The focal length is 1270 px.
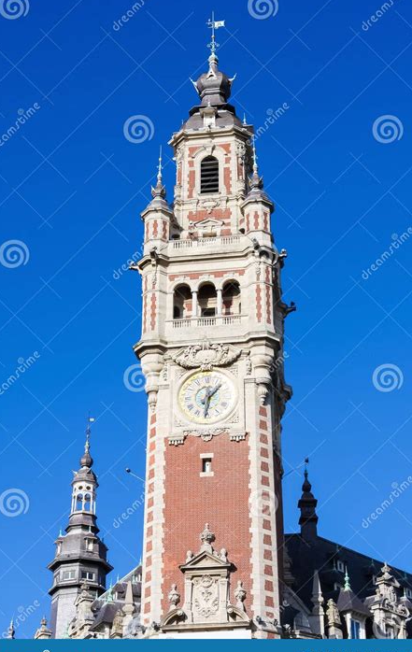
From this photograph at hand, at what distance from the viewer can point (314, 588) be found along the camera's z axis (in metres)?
60.4

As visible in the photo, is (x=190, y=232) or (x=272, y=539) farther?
(x=190, y=232)

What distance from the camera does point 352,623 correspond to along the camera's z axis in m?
62.0

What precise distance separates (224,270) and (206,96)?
14.4 meters

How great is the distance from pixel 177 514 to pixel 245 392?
640cm

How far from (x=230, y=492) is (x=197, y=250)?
12.9 m

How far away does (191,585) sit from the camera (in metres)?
53.7

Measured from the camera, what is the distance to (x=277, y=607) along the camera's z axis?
175 feet

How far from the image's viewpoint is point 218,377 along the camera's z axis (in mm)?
58628

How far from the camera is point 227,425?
188 ft

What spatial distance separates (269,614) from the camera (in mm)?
52824

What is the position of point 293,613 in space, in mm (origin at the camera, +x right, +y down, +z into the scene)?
(3976, 13005, 57642)

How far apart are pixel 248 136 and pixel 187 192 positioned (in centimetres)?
484

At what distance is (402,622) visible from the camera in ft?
214

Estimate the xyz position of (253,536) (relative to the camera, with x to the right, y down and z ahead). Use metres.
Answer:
(2.04, 9.00, 54.41)

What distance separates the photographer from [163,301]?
61211 millimetres

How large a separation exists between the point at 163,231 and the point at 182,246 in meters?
1.42

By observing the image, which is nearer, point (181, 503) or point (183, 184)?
point (181, 503)

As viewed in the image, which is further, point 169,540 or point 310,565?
point 310,565

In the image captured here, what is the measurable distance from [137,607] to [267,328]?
1783 centimetres

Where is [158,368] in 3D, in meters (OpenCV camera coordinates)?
(-2.22, 1.98, 59.24)
